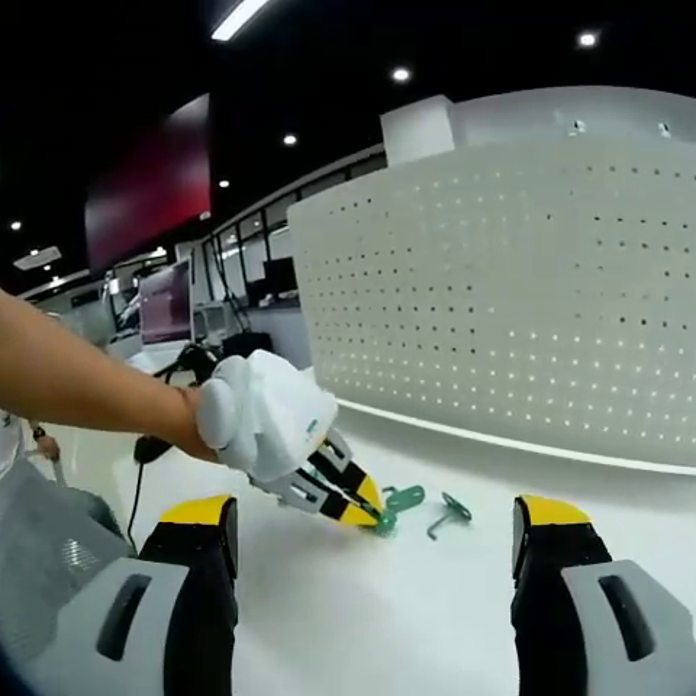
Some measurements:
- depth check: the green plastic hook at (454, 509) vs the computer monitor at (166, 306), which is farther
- the computer monitor
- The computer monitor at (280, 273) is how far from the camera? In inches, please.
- 111.7 inches
